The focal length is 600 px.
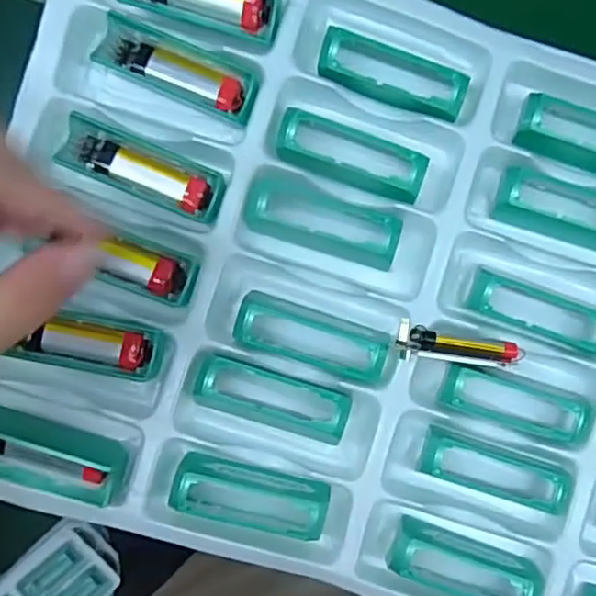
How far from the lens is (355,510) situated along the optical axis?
0.994ft

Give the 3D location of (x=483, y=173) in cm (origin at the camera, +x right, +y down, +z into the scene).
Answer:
(10.6, -7.1, 33.5)

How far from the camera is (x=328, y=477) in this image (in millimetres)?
307

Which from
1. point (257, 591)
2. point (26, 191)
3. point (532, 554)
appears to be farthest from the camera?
point (257, 591)

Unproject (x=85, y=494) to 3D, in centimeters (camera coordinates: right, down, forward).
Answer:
(-10.4, 10.0, 31.5)

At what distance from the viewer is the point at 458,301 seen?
0.33 metres

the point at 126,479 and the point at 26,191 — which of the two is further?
the point at 126,479

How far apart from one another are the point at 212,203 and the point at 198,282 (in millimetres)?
42

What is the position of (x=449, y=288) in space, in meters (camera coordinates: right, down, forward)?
(0.086, -0.005, 0.329)

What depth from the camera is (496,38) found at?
32.3 centimetres

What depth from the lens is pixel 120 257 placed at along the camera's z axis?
32.4 centimetres

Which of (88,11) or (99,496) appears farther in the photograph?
(88,11)

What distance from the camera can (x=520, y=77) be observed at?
333 mm

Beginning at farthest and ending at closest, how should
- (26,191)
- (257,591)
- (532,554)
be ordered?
1. (257,591)
2. (532,554)
3. (26,191)

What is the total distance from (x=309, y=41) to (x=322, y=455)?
0.740 feet

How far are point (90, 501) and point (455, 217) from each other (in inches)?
9.33

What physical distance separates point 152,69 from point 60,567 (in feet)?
2.73

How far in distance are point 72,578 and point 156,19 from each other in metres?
0.85

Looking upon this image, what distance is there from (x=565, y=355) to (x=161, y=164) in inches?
9.25

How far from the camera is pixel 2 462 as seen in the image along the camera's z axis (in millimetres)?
321

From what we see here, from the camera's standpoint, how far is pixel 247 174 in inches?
12.87

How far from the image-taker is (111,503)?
31.3cm

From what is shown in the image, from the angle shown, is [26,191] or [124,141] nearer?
[26,191]
